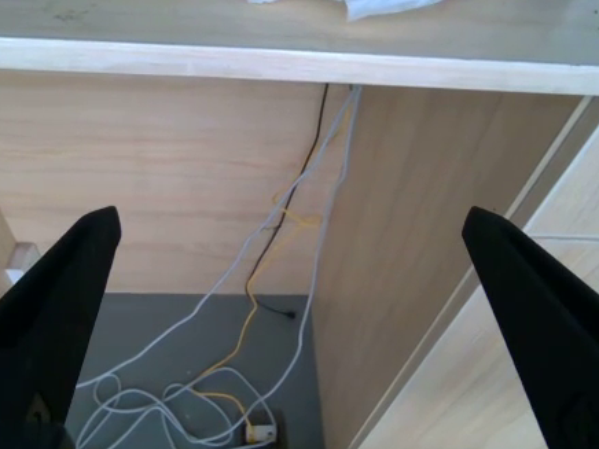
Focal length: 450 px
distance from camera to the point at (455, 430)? Relative to the camera, the point at (455, 430) sits at a depth of 0.732 metres.
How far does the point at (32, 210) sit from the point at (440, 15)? Straight-line distance, the point at (440, 15) to the point at (32, 210): 0.991 metres.
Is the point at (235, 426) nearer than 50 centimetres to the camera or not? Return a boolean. false
